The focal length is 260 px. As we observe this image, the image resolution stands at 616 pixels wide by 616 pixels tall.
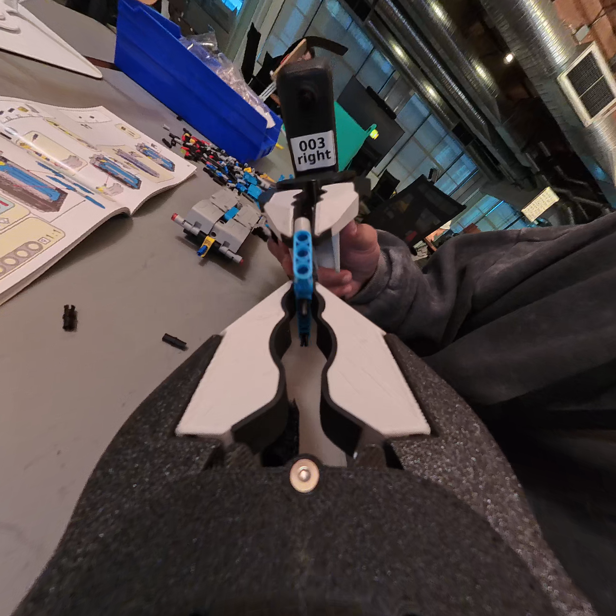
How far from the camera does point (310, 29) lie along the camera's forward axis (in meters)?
4.957

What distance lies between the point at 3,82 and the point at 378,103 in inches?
231.80

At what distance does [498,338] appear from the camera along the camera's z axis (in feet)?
0.971

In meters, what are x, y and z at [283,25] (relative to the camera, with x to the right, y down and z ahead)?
(-0.461, -5.376, 4.919)

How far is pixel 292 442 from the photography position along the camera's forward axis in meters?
0.189

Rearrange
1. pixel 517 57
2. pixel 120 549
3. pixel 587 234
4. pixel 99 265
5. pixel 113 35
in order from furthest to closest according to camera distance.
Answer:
pixel 517 57, pixel 113 35, pixel 587 234, pixel 99 265, pixel 120 549

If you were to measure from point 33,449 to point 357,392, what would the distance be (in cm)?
14.5

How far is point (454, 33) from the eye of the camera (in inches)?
147.42

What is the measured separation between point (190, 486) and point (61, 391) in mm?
132

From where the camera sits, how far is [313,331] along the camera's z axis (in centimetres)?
31.4

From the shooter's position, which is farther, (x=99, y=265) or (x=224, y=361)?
(x=99, y=265)

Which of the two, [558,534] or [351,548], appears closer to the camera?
[351,548]

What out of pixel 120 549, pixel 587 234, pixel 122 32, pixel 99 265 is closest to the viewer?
pixel 120 549

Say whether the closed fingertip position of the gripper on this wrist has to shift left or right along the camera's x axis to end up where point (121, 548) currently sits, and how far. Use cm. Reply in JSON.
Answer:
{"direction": "left", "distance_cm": 3.1}

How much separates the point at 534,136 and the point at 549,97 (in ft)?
5.331

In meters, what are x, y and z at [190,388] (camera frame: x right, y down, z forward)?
(-0.034, 0.023, 0.074)

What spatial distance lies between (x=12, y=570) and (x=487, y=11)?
4537mm

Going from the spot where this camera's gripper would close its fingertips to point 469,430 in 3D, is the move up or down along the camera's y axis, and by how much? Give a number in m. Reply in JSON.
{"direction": "down", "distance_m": 0.045}

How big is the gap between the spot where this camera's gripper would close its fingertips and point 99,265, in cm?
16.0

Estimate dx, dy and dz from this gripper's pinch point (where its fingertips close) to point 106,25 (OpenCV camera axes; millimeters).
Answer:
(-456, -626, 434)

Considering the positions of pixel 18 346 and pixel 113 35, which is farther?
pixel 113 35

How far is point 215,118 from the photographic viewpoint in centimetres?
49.9

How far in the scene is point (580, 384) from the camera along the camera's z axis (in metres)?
0.229

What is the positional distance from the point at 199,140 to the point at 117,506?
0.579 m

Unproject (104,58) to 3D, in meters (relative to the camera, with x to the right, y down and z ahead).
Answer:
(-0.362, -0.444, 0.460)

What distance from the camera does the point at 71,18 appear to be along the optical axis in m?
0.485

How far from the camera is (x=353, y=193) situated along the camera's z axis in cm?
17.3
